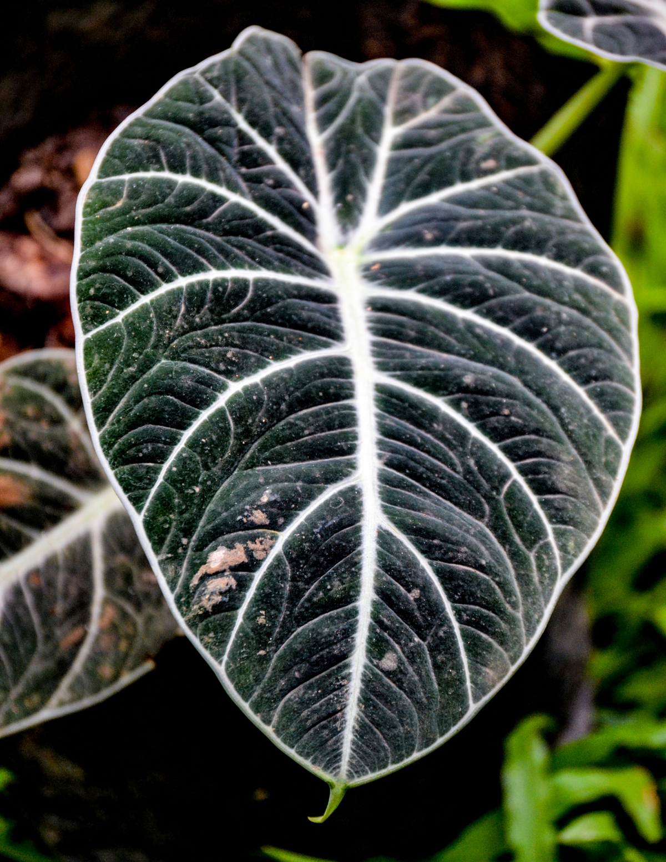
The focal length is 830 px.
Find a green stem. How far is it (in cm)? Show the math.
Position in the image: (577, 109)
Opposite edges: (539, 149), (622, 63)
Span in pixels = sqrt((622 - 539)^2 + (149 - 63)^2) = 120 px
Actual span: about 2.9 cm
Depth = focal length * actual span / span in pixels = 830 * 2.9 / 120 = 20.1 cm
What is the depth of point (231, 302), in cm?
12.7
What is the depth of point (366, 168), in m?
0.150
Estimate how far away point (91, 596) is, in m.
0.155
